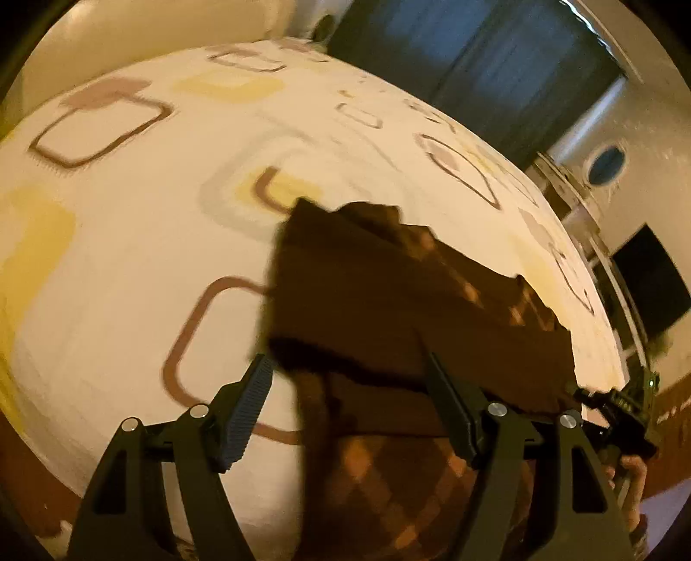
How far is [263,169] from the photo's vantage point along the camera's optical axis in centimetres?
25.8

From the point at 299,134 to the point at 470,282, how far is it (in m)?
0.309

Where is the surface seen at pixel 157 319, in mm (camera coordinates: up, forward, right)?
(-21, 134, -119)

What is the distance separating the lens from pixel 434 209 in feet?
1.199

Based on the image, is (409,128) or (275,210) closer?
(275,210)

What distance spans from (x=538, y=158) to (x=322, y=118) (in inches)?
122.92

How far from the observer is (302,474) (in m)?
0.122

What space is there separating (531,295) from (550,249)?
0.418 m

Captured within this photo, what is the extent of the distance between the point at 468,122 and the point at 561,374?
117.59 inches

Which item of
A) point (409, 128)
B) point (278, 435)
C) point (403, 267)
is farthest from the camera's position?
point (409, 128)

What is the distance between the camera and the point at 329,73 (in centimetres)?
73.7

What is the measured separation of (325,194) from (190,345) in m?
0.206

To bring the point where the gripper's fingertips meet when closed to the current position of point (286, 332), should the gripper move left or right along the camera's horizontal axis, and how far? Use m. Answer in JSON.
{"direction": "left", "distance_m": 0.037}

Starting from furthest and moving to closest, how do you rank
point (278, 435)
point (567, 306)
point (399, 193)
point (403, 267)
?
point (567, 306) > point (399, 193) > point (403, 267) > point (278, 435)

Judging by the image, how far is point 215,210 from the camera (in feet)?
0.660

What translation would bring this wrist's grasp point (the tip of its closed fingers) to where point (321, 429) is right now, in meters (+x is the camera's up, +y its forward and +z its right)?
(-0.049, 0.009, -0.015)

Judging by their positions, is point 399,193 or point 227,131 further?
point 399,193

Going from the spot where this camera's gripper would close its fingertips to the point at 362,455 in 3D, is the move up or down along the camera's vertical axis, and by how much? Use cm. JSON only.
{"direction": "down", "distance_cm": 6.5}

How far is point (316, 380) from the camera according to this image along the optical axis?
0.509ft

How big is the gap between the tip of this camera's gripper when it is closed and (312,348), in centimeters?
3.5

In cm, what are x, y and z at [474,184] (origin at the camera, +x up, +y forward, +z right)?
(24.9, 55.2, 30.8)

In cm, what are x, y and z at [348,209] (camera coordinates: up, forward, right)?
(7.0, 23.2, 0.1)

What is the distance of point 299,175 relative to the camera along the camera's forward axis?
10.89 inches

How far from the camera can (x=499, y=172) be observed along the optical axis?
0.844m

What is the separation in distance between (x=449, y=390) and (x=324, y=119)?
1.554 feet

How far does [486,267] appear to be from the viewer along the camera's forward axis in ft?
1.047
